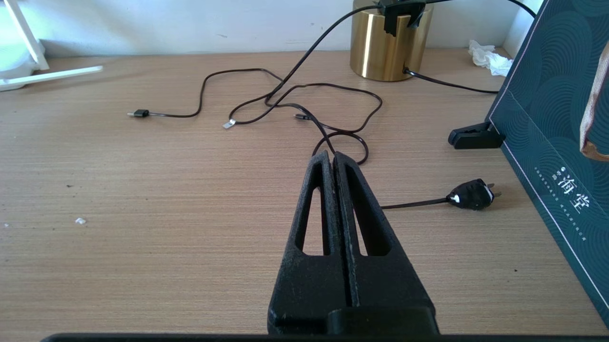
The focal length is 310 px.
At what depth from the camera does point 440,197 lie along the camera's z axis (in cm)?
35.4

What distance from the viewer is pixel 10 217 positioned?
349 millimetres

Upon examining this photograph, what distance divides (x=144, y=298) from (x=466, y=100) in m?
0.498

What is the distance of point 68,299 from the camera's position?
0.283m

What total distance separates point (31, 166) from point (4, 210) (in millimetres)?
74

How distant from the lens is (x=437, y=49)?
58.2 centimetres

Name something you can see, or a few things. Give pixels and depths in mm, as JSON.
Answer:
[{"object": "box", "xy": [561, 143], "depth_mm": 307}]

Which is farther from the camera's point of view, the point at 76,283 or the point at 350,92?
the point at 350,92

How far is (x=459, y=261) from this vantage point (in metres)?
0.301

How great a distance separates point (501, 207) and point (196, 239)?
0.338 metres

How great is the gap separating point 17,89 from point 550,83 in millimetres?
795

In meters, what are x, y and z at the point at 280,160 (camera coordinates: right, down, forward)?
(-0.033, -0.015, 0.397)

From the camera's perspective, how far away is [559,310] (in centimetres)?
26.7

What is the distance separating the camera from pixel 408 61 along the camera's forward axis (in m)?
0.488

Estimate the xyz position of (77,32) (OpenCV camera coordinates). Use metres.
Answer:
(-0.433, -0.266, 0.574)

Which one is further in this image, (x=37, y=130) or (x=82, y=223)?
(x=37, y=130)

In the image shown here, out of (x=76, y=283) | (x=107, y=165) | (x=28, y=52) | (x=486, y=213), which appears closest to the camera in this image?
(x=76, y=283)

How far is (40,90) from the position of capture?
0.527m
